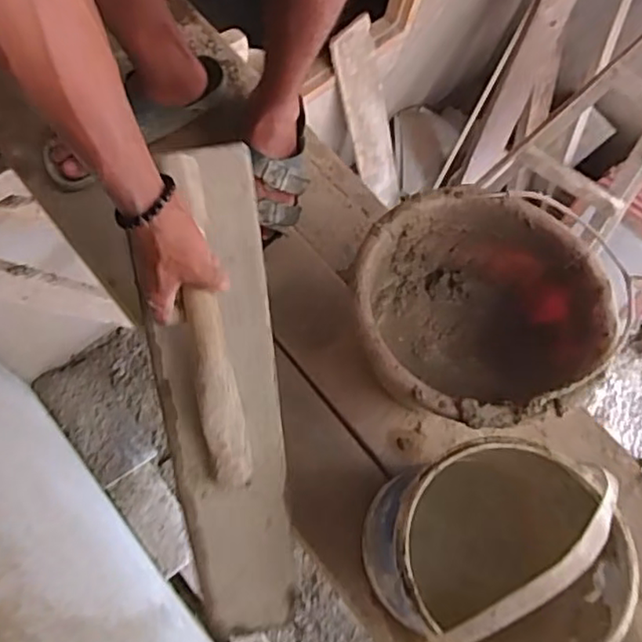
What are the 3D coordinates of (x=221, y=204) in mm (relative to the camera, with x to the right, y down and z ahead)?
(-104, -118, 619)

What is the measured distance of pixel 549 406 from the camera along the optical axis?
58.7 cm

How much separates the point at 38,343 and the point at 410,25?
1814 mm

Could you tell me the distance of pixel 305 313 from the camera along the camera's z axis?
0.764 meters

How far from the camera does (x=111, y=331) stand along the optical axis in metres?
2.637

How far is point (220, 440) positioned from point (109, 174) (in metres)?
0.257

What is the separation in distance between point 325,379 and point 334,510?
15.0 centimetres

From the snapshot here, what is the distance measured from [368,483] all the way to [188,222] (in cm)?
36.5

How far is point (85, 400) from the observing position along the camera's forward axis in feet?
8.034

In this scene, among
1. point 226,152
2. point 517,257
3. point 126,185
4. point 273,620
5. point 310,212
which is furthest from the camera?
point 310,212

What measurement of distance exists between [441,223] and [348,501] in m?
0.318

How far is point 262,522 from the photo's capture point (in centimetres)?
59.0

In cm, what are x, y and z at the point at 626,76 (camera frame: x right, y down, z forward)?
(88.4, -72.3, 199.9)

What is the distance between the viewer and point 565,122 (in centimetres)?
253.5

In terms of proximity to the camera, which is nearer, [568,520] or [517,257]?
[568,520]

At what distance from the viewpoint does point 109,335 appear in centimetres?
263.9

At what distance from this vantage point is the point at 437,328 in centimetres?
70.8

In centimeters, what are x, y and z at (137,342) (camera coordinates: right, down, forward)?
(-82.4, 9.6, 264.8)

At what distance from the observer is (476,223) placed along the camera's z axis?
2.264ft

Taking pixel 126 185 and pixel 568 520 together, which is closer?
pixel 126 185

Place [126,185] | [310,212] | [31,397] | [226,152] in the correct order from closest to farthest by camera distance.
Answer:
1. [126,185]
2. [226,152]
3. [310,212]
4. [31,397]

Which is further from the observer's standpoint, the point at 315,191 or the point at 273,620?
the point at 315,191

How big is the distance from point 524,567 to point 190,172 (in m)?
0.561
